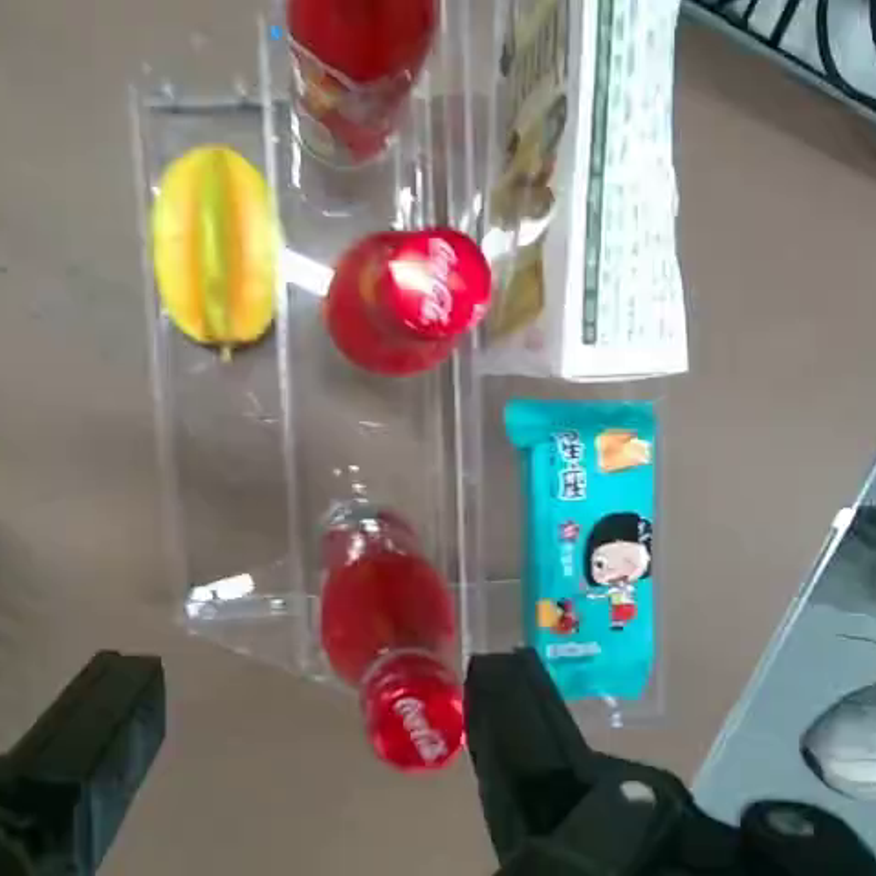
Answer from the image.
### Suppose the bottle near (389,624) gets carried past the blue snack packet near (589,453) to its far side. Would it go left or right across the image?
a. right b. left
a

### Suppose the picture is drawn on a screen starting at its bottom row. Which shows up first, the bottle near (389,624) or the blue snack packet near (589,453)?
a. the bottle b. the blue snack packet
a

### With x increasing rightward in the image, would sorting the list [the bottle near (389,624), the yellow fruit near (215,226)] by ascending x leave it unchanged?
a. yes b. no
b

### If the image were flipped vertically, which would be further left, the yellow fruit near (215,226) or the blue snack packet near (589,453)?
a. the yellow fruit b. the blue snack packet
a

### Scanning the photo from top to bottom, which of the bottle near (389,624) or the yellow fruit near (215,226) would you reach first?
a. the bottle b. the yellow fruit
b

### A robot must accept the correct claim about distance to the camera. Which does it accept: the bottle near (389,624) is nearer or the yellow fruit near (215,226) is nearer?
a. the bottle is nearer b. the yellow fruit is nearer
a

